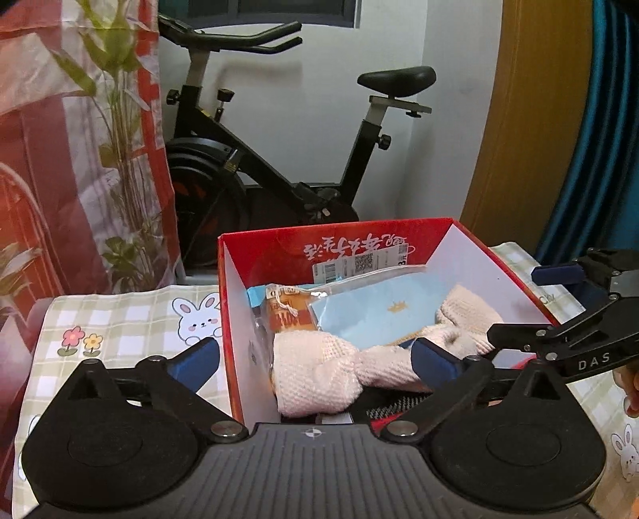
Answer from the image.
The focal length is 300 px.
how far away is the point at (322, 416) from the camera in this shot approx. 20.5 cm
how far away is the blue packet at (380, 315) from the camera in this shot approx. 29.6 cm
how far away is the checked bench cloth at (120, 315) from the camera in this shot approx. 36.0 cm
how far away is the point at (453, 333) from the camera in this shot approx. 23.3 cm
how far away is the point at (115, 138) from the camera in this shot approx. 50.3 cm
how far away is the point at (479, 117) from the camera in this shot approx. 66.4 cm
